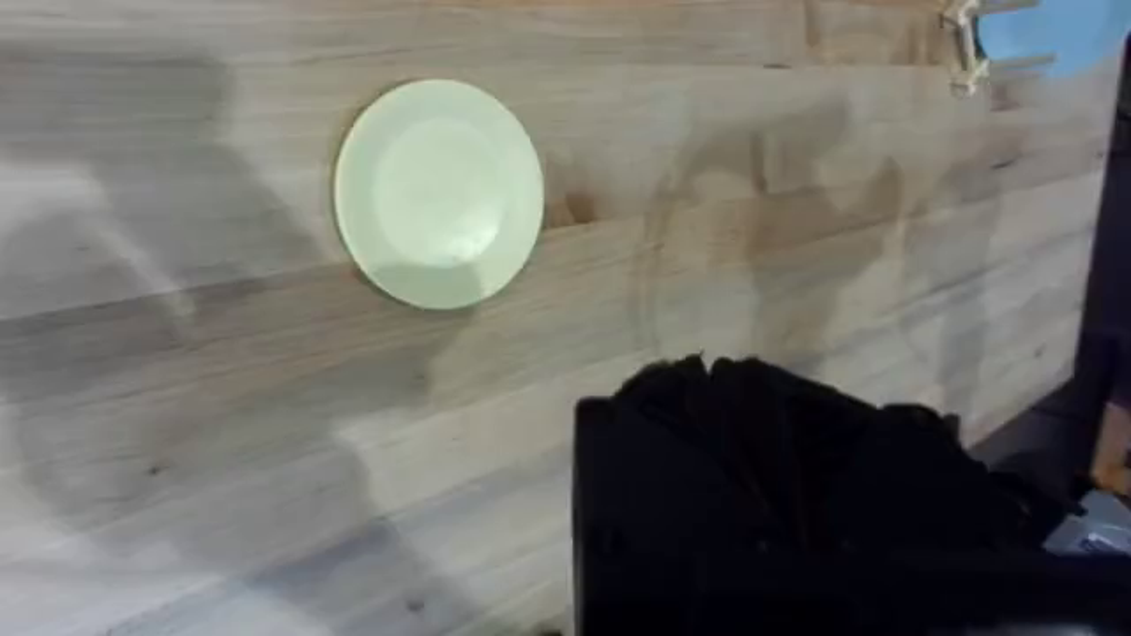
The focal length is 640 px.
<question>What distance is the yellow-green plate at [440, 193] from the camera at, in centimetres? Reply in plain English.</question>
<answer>The z-distance from the camera to the yellow-green plate at [440, 193] is 32.9cm.</answer>
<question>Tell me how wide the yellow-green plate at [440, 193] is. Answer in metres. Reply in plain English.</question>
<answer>From the image, the width of the yellow-green plate at [440, 193] is estimated at 0.113m.</answer>
